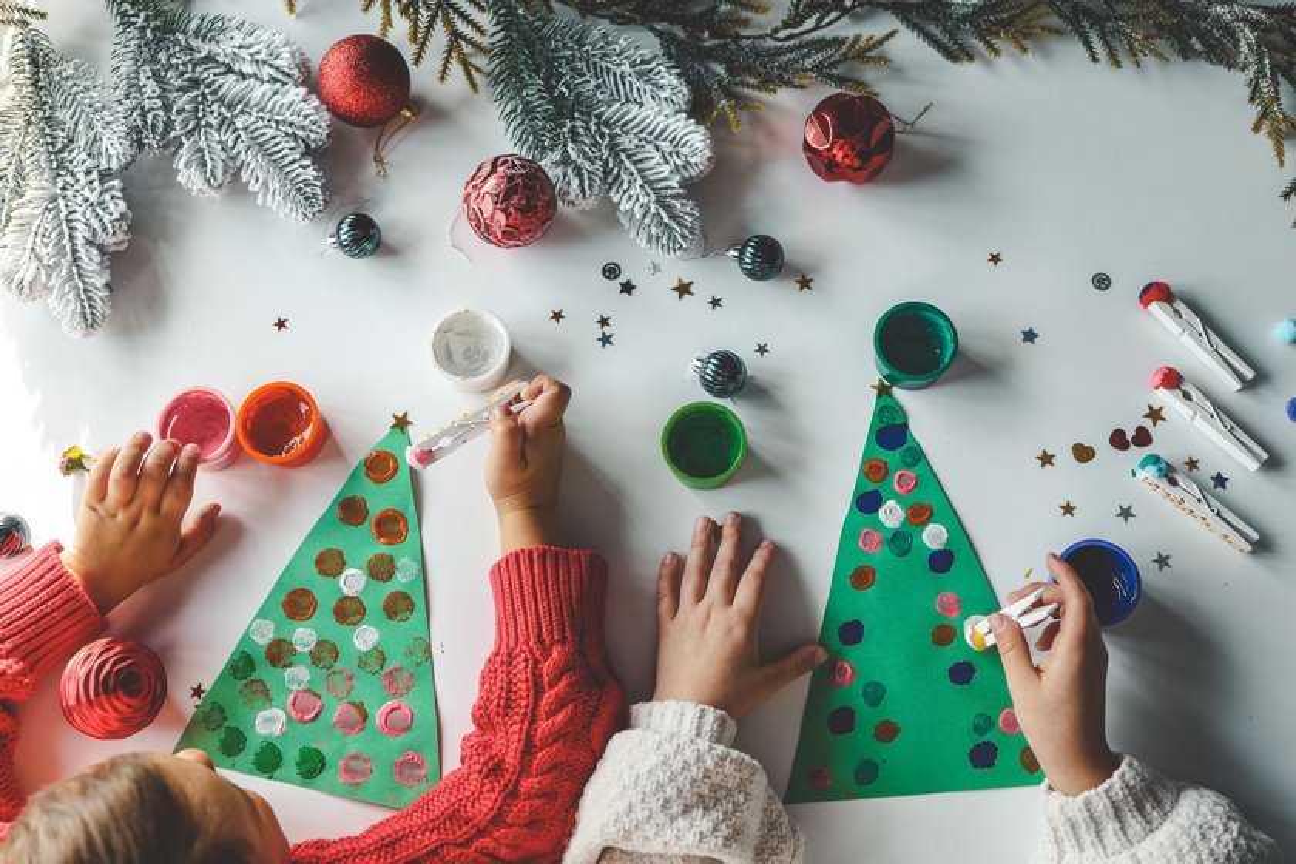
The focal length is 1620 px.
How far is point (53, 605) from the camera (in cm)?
85.6
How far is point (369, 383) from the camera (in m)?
0.901
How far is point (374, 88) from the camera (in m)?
0.884
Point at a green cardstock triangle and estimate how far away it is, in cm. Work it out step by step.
Position in the image: (904, 645)
Endpoints: (889, 395), (911, 793)
Span in the image = sqrt((911 - 889)**2 + (793 - 395)**2) = 399 px
Actual span ~ 21.3 cm
Depth = focal length * actual span / span in the image = 1620 * 21.3 / 399 = 86.5 cm
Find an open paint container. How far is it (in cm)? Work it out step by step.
Position in the image: (914, 344)
Endpoints: (895, 384), (932, 306)
Span in the image = sqrt((932 - 895)**2 + (384 - 306)**2) = 86 px
Actual span ~ 4.8 cm
Depth = focal length * actual span / span in the image = 1620 * 4.8 / 86 = 90.4 cm
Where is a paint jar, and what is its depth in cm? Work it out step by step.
Position in the image: (704, 445)
Endpoints: (702, 488), (705, 403)
Span in the image = sqrt((705 - 702)**2 + (488 - 403)**2) = 85 px
Actual span ~ 4.7 cm
Depth = focal length * actual span / span in the image = 1620 * 4.7 / 85 = 89.6 cm
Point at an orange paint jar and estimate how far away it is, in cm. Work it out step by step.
Position in the image: (281, 425)
Endpoints: (244, 401), (320, 448)
Span in the image = sqrt((320 - 244)**2 + (448 - 401)**2) = 89 px
Actual span ~ 4.9 cm
Depth = focal length * actual span / span in the image = 1620 * 4.9 / 89 = 89.2 cm
